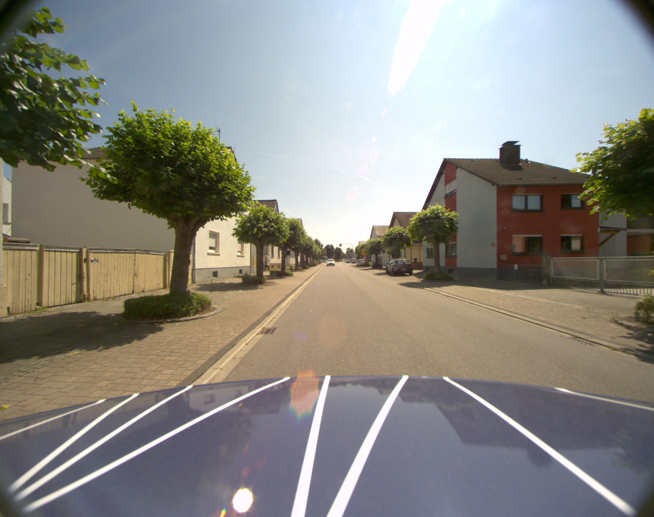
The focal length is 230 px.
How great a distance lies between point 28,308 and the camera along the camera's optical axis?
5742 mm

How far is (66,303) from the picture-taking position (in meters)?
6.67

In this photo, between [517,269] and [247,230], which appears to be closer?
[247,230]

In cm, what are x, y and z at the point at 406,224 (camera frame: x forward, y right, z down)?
(3308, 1125, -531)

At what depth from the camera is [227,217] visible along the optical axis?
22.5 feet

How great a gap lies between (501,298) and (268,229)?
11302mm

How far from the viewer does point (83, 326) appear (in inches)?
210

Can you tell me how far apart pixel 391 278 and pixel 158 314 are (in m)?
16.4

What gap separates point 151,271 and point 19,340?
18.6ft

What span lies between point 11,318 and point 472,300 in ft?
44.6

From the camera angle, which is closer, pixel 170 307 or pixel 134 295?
pixel 170 307

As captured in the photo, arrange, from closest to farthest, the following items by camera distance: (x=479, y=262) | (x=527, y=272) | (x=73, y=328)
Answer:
(x=73, y=328)
(x=527, y=272)
(x=479, y=262)

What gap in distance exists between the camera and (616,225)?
16.5 m

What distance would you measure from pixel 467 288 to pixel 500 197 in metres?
7.19

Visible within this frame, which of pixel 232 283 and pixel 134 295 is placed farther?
pixel 232 283

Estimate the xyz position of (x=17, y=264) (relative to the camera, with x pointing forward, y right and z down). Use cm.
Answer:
(557, -752, 9)

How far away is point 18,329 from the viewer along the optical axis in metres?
5.01

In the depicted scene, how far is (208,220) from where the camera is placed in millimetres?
5602

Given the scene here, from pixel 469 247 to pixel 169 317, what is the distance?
19.2 metres

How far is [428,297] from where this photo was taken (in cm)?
993

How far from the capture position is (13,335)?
15.3 ft

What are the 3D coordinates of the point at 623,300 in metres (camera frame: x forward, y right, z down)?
(8.07, 10.39, 1.37)

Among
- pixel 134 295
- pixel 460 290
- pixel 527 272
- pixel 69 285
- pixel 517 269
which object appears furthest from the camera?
pixel 527 272
